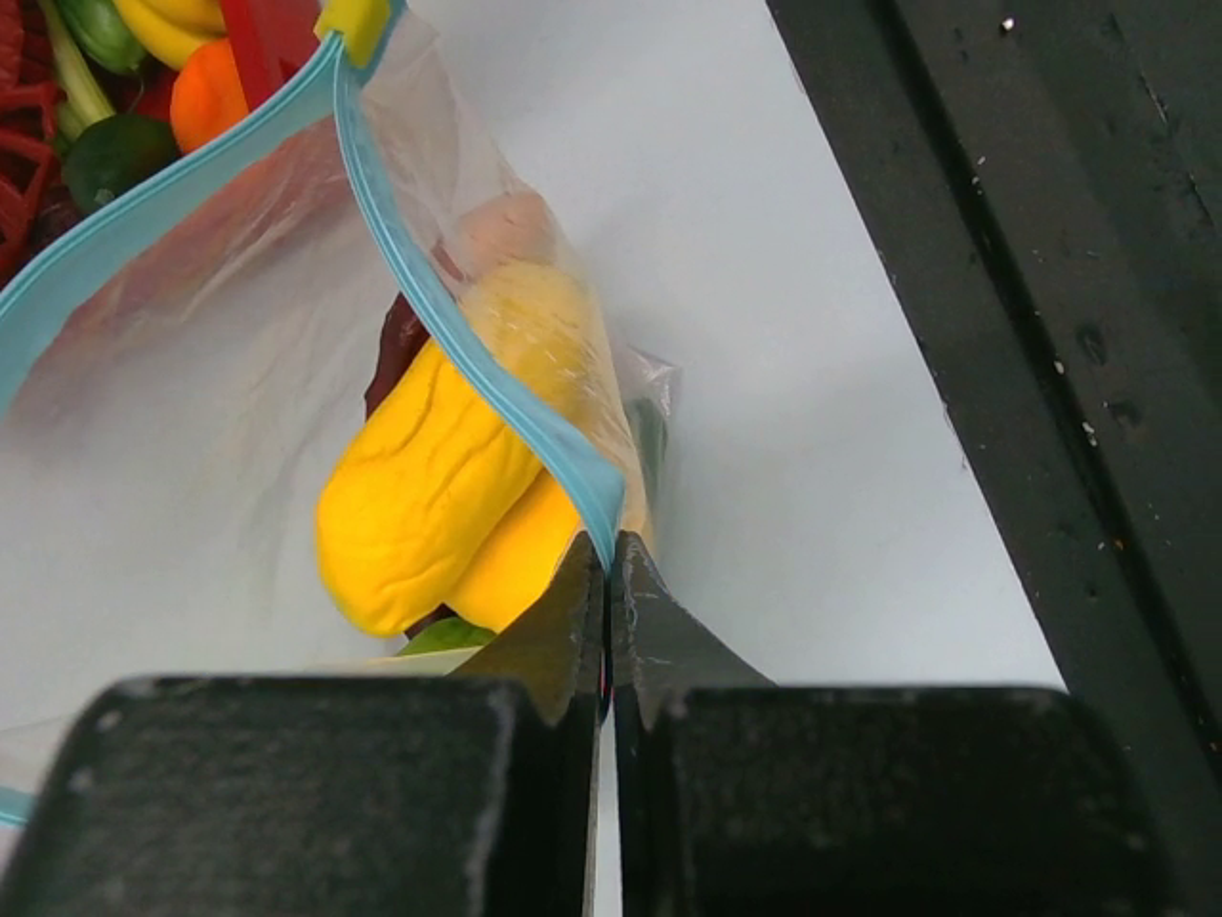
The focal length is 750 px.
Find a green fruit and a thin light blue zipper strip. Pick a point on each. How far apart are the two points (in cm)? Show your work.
Green fruit: at (121, 151), depth ~ 35.5 cm
Thin light blue zipper strip: at (592, 482), depth ~ 14.1 cm
Gap across the image ~ 28.0 cm
Depth gap = 35.5 - 14.1 = 21.4 cm
Distance = sqrt(gap across the image**2 + depth gap**2) = sqrt(28.0**2 + 21.4**2) = 35.2 cm
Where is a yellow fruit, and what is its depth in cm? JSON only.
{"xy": [172, 42], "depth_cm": 37.6}
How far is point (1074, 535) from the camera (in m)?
0.29
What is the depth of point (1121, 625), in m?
0.29
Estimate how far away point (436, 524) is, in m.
0.21
